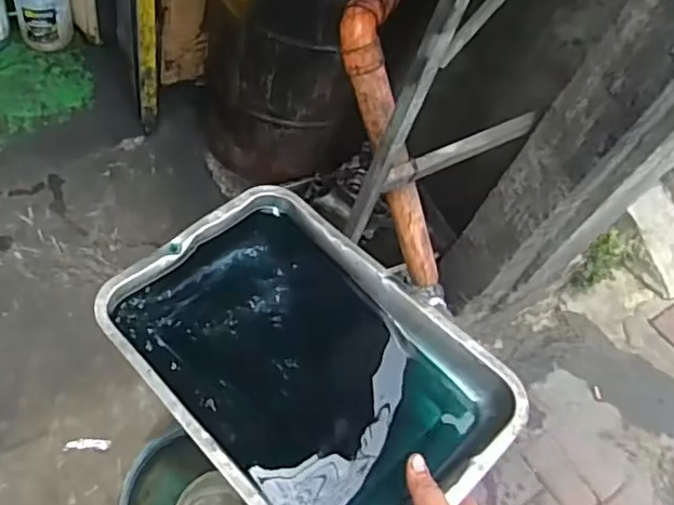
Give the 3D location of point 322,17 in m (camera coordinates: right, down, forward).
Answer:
(-0.039, -0.480, 1.292)

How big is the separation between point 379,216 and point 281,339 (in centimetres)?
102.2

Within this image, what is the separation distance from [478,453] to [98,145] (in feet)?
4.668

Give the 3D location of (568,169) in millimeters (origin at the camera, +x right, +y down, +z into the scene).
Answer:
(394, -147, 1205)

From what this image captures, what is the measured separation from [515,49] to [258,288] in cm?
101.3

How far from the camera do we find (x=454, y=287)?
1.556 m

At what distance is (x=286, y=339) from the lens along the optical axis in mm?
615

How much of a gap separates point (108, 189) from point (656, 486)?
1.598 meters

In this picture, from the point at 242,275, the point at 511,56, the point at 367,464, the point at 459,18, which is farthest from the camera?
the point at 511,56

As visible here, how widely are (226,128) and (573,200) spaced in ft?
2.737

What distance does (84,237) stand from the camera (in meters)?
1.518

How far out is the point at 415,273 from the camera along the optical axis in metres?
1.301

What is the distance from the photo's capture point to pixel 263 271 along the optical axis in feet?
2.135

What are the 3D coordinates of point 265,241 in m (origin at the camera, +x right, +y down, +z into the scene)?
(-0.082, -0.012, 0.671)

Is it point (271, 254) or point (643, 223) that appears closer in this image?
point (271, 254)

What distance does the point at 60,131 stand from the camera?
5.330 feet

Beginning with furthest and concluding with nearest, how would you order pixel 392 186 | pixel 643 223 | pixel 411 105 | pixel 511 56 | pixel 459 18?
pixel 643 223 > pixel 511 56 > pixel 392 186 > pixel 411 105 > pixel 459 18

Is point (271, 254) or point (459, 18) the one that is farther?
point (459, 18)

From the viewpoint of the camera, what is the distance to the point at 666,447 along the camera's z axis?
71.22 inches

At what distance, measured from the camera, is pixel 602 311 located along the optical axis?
2.005m

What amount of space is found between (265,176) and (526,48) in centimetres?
67.8

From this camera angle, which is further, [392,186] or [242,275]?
[392,186]

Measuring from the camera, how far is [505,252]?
1.400 m
